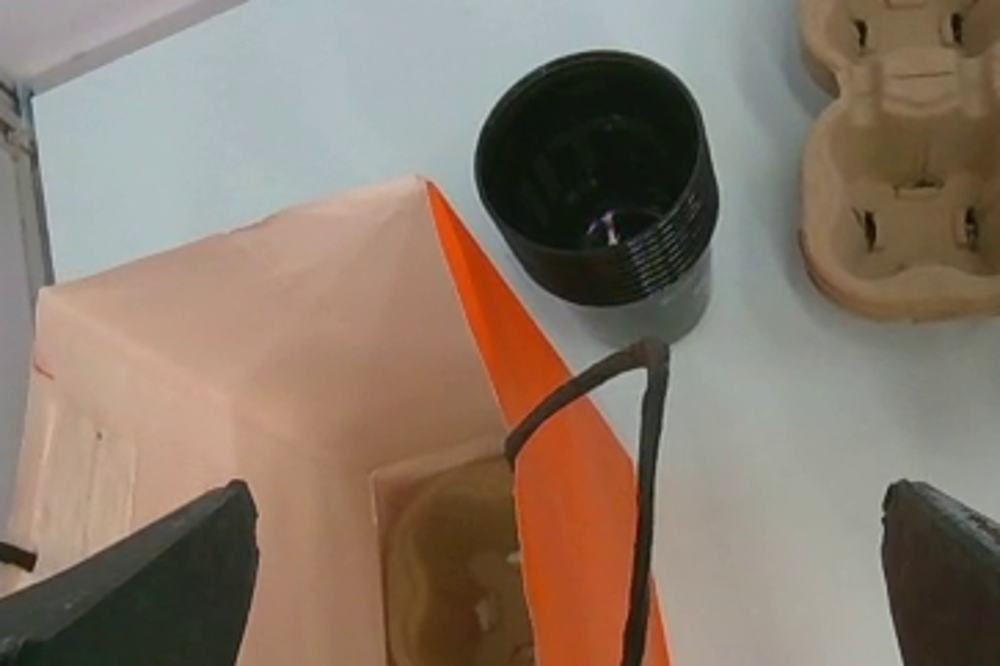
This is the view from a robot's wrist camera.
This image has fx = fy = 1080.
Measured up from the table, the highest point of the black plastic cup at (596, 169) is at 5.3 inches.
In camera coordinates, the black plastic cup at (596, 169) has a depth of 18.6 inches.
